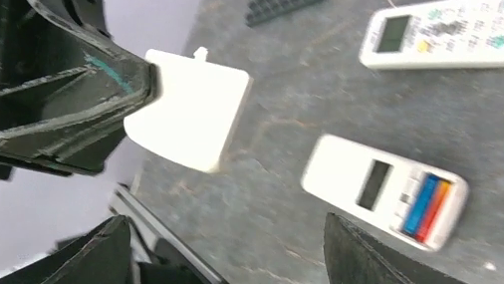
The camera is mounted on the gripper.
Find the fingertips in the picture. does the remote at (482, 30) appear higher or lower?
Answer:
The remote at (482, 30) is higher in the picture.
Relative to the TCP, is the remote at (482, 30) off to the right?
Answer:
Yep
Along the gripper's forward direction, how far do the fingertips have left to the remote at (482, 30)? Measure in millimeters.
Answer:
That'd be 168 millimeters.
